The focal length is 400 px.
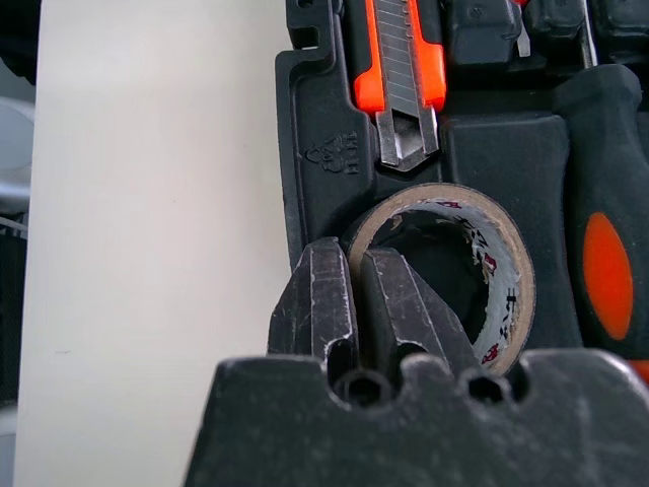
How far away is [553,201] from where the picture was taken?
4.34 inches

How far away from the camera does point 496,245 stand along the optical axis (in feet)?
0.37

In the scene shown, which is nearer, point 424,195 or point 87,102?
point 424,195

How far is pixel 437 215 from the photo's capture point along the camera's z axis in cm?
12.1

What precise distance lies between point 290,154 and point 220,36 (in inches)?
2.38

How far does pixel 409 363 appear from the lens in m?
0.06

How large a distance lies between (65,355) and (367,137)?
0.358ft

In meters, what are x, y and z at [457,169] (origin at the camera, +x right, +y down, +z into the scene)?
(0.039, -0.019, 0.113)

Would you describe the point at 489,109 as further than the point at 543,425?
Yes

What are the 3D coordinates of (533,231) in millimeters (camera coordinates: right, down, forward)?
(58, -2, 108)

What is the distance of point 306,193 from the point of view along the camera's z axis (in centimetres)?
11.2

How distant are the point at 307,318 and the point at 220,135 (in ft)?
0.27

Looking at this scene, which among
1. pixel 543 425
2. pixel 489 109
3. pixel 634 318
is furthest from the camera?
pixel 489 109

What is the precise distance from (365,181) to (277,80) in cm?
4.1

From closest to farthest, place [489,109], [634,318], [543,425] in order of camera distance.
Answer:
[543,425]
[634,318]
[489,109]

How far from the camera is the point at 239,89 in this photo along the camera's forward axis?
0.437ft

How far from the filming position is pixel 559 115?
4.67 inches

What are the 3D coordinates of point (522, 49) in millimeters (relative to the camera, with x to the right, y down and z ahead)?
(63, -58, 123)

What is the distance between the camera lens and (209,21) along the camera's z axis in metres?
0.14

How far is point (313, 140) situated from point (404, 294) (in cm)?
5.9

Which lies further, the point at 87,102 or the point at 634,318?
the point at 87,102

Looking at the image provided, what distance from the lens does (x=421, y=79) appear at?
0.12 meters

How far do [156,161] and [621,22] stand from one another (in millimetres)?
151
